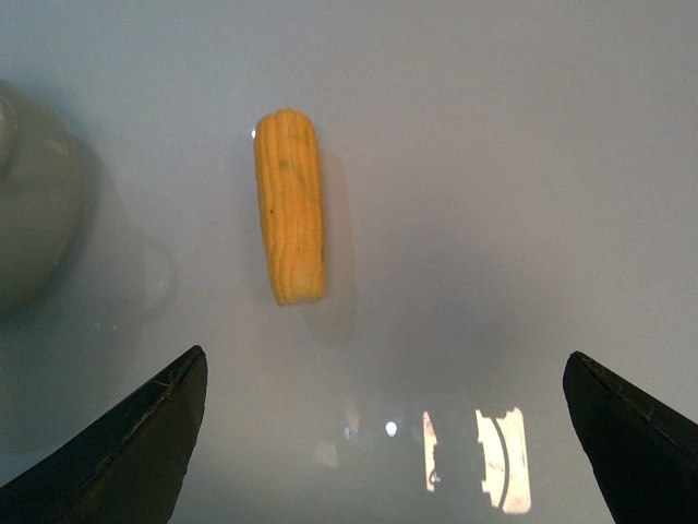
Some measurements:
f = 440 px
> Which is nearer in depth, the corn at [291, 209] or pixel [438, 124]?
corn at [291, 209]
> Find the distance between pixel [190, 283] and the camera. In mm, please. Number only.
378
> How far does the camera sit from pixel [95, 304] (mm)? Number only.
387
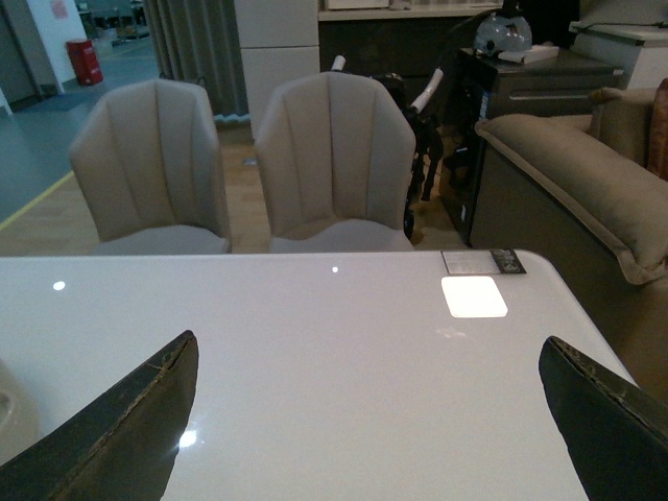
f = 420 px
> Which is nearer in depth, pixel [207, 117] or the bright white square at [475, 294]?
bright white square at [475, 294]
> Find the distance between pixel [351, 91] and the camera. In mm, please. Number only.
1079
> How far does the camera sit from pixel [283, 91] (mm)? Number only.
1075
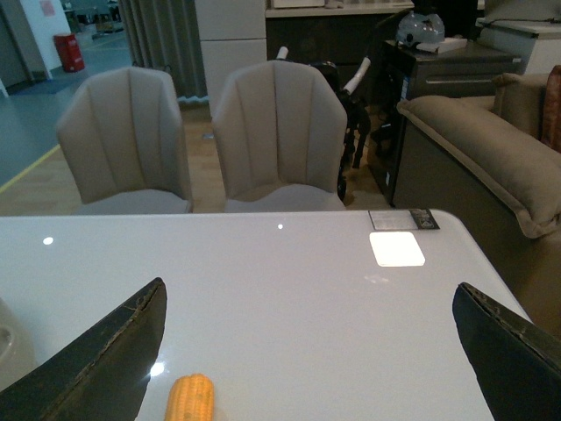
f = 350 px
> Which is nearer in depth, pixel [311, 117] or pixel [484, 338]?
pixel [484, 338]
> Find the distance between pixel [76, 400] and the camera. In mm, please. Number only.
63
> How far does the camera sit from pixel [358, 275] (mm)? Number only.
625
